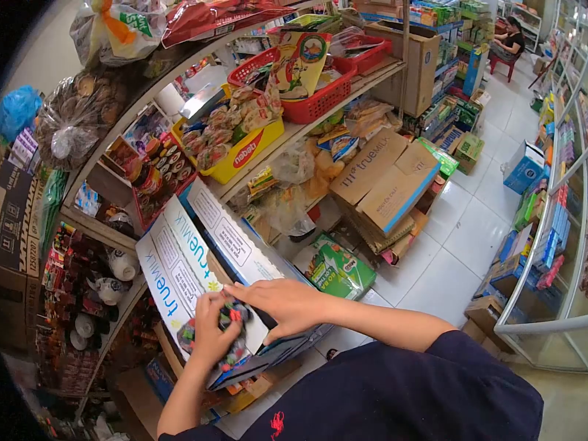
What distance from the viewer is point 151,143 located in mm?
668

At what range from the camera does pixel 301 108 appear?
1.964 feet

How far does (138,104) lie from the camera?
1.041 ft

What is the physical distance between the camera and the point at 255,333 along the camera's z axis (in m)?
0.31

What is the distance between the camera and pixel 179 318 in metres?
0.37

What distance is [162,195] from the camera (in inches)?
23.80

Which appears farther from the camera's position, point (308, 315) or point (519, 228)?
point (519, 228)

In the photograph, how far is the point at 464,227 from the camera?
1.16 metres

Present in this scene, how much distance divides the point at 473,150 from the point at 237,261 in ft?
5.21

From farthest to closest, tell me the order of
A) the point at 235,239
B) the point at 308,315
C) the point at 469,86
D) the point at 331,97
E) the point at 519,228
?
the point at 469,86 → the point at 519,228 → the point at 331,97 → the point at 235,239 → the point at 308,315

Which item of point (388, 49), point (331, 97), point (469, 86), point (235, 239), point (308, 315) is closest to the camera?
point (308, 315)

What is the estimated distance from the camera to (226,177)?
621mm

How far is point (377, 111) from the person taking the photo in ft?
2.96

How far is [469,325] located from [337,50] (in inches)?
62.69

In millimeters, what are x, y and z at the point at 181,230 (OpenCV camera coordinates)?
(-245, 20, 446)

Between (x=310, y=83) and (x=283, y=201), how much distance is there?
1.676 feet

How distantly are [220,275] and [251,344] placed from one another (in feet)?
0.42

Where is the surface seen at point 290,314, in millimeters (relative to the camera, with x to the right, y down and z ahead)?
(-7, 124, 283)

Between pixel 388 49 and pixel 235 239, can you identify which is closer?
pixel 235 239

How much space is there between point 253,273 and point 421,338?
0.30 meters

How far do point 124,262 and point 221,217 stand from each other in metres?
0.38

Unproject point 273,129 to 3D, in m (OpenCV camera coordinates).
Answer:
(-0.066, -0.266, 0.628)

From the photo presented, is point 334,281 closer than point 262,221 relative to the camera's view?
No
